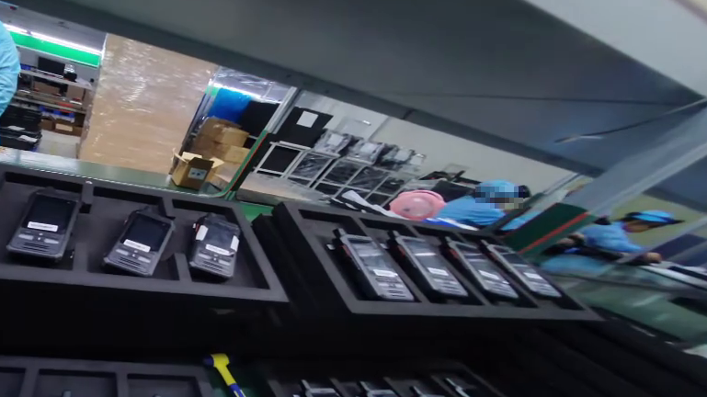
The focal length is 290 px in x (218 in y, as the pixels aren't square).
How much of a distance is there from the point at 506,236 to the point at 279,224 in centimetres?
48.6

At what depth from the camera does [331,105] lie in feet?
21.202

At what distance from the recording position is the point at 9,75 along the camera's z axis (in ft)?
2.784

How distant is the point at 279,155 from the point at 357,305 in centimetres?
430.3

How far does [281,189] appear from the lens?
176.5 cm

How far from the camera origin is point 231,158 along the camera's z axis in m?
3.746

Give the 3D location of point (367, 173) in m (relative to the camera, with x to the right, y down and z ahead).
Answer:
(0.238, -0.498, 5.762)

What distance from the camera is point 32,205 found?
0.208 meters

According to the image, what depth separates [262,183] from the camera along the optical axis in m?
1.681

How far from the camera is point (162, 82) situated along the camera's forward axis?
2.909 meters

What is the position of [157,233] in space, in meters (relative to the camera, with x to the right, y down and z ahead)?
(-0.182, 0.042, 0.307)

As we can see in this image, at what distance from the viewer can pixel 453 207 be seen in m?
3.690

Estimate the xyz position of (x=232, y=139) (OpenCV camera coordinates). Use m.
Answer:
(-1.146, -1.028, 3.794)

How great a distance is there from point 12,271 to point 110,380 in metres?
0.251

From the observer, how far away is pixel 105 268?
227mm
